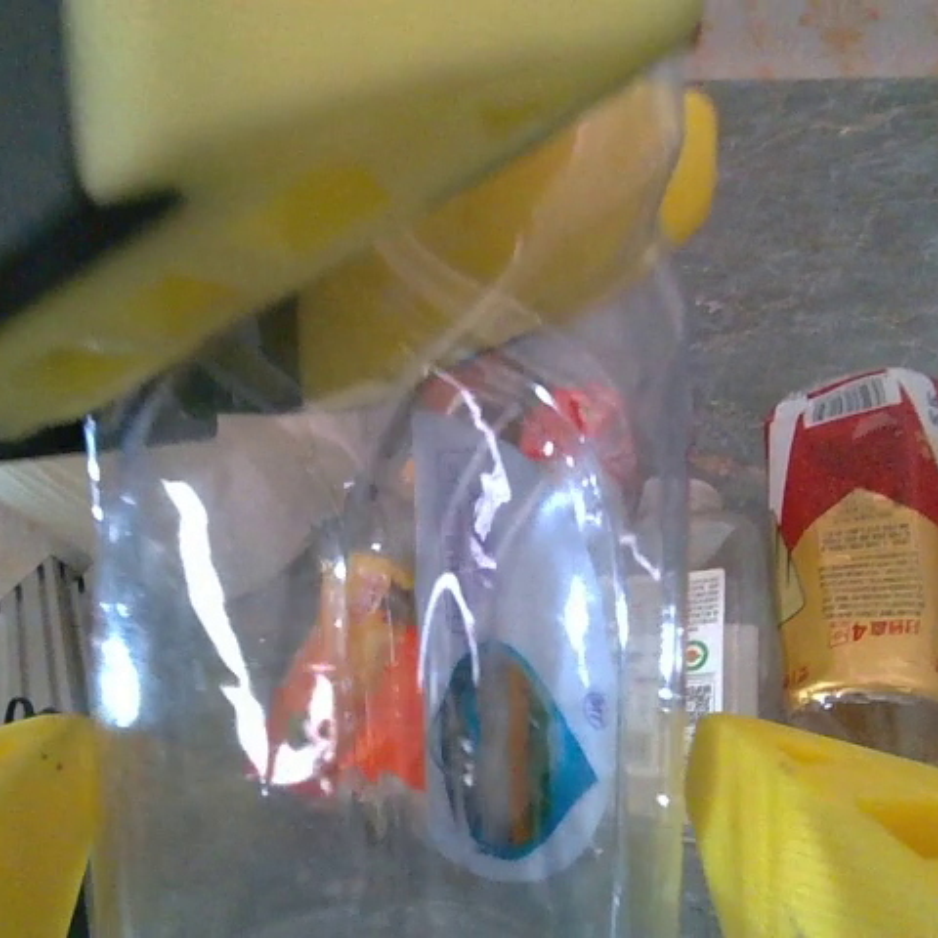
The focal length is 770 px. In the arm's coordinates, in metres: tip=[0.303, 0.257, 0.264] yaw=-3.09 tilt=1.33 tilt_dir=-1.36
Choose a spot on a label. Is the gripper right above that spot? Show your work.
Label: pixel (884, 604)
Going straight down, the gripper lands at: (393, 749)
Gap right in the picture ≈ 0.078 m
Gap up in the picture ≈ 0.107 m
Picture right, in the arm's axes = (cos(yaw), sin(yaw)) = (cos(-3.09), sin(-3.09)) = (-0.999, -0.052)
Picture up, in the arm's axes = (-sin(yaw), cos(yaw)) = (0.052, -0.999)
Move = gap right · picture right + gap up · picture up = 0.078 · (-0.999, -0.052) + 0.107 · (0.052, -0.999) = (-0.072, -0.111) m
Target = tip + move = (0.303, 0.257) + (-0.072, -0.111) = (0.231, 0.146) m
Length of the move = √((-0.072)² + (-0.111)²) = 0.132 m
Lined up (within 0.02 m)? 0.132 ≥ 0.02, so no
